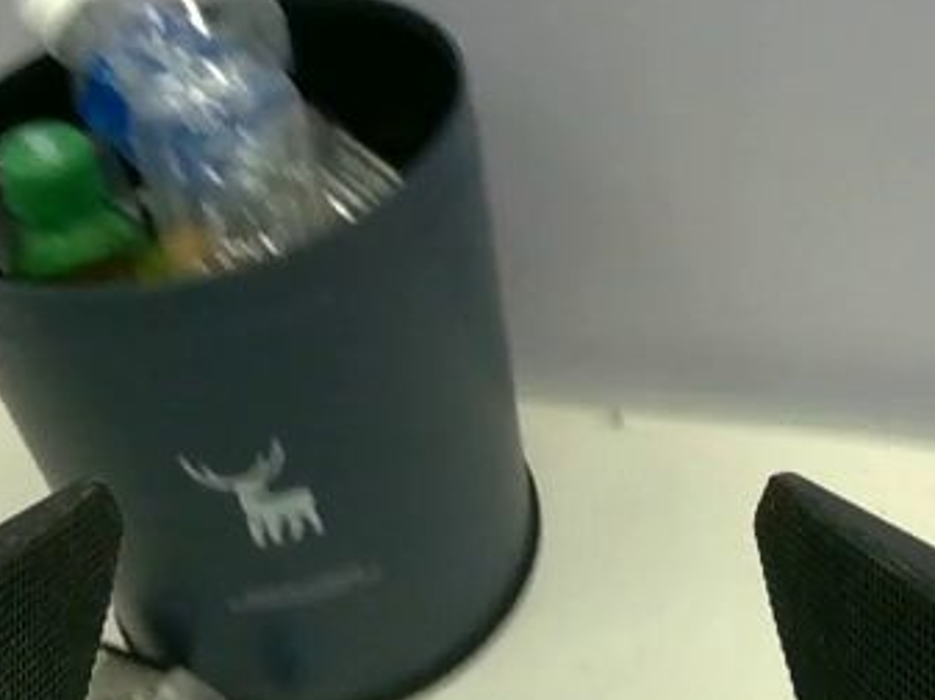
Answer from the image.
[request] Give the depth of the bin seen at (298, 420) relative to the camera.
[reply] Roughly 0.394 m from the viewpoint.
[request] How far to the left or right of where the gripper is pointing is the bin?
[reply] 0.052 m to the left to line up with the bin.
